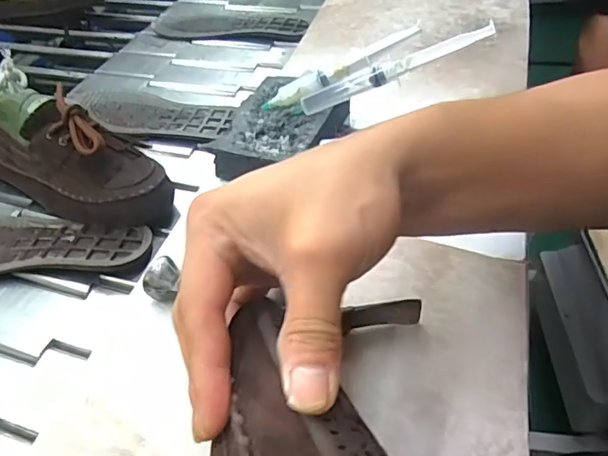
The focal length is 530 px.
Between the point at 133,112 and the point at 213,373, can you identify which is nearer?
the point at 213,373

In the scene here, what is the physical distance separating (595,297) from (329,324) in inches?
33.79

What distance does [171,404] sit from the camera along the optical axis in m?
0.302

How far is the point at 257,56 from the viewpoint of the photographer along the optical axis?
72.9 centimetres

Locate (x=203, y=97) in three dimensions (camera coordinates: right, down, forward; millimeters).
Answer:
(-126, -163, 645)

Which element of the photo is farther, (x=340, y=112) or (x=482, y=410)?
(x=340, y=112)

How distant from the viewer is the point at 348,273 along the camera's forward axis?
0.215m

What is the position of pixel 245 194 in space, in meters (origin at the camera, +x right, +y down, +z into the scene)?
(-0.026, -0.015, 0.233)

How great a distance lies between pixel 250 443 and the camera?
0.681 ft

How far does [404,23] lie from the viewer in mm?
642

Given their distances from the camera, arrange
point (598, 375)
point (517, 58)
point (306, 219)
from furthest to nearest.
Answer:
point (598, 375) > point (517, 58) > point (306, 219)

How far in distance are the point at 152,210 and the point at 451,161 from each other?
0.297 m

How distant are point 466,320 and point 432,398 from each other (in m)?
0.057

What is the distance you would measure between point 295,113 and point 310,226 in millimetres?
254

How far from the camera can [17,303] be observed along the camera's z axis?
0.430 metres

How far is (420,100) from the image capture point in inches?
20.77

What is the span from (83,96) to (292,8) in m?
0.361

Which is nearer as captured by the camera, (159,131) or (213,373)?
(213,373)

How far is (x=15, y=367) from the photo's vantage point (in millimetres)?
387

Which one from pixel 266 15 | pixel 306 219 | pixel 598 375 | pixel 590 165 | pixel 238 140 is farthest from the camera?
pixel 598 375

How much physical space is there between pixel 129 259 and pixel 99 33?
1.784 feet

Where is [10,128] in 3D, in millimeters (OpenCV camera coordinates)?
(-284, -97, 491)

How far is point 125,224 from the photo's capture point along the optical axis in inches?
18.54
